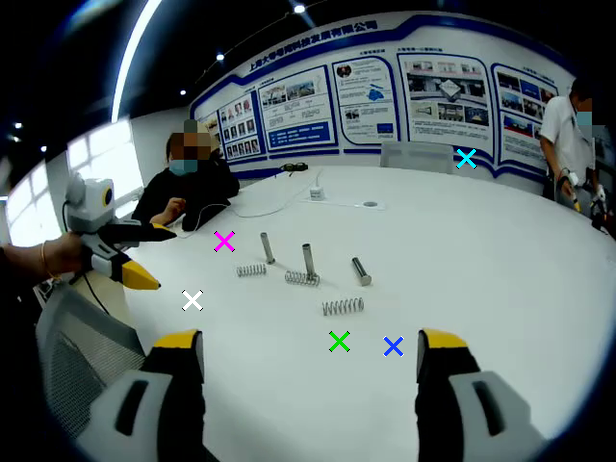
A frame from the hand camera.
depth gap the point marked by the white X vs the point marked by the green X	8.1 cm
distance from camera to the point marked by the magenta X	47.0 cm
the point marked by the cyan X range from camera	149.2 cm
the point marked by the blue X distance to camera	18.4 cm
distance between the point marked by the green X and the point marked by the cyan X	221.1 cm
